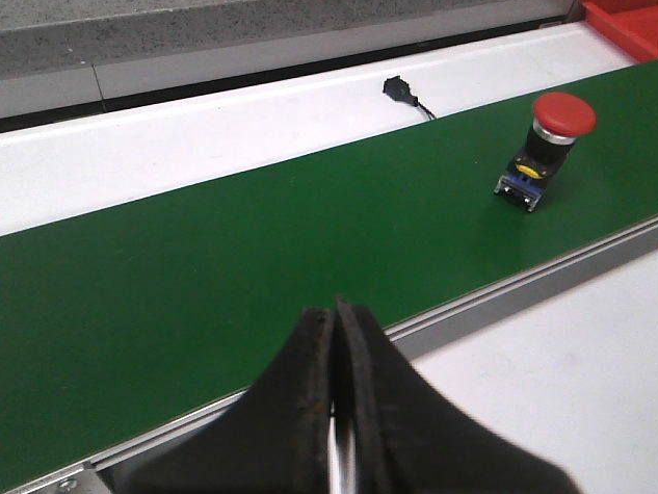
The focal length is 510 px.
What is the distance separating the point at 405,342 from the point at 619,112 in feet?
0.946

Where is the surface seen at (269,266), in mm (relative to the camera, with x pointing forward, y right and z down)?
(312, -36, 12)

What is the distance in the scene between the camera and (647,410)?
1.153 feet

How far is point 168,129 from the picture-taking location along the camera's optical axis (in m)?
0.475

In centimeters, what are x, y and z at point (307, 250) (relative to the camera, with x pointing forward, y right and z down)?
(32.2, -1.4, 0.2)

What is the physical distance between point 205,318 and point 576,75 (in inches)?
20.65

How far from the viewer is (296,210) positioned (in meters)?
0.340

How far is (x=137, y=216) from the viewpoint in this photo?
1.070 feet

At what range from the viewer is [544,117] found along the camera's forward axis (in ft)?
0.992

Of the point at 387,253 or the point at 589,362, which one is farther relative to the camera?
the point at 589,362

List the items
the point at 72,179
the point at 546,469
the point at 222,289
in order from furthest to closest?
the point at 72,179 → the point at 222,289 → the point at 546,469

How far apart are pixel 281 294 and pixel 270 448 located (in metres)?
0.238

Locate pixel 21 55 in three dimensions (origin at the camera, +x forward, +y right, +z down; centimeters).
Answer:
(40.6, -24.7, -15.3)

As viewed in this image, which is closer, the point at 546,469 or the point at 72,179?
the point at 546,469

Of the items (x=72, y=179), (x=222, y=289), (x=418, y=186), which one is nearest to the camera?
(x=222, y=289)

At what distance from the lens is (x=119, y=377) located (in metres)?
0.264

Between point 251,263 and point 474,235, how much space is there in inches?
5.84

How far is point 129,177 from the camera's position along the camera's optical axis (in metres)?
0.436

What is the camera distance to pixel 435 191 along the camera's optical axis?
36.1cm

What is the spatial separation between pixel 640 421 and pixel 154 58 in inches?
18.87

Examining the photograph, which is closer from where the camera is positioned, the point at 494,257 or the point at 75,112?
the point at 494,257

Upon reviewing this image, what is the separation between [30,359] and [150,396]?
0.067 meters

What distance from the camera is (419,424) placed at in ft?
0.229
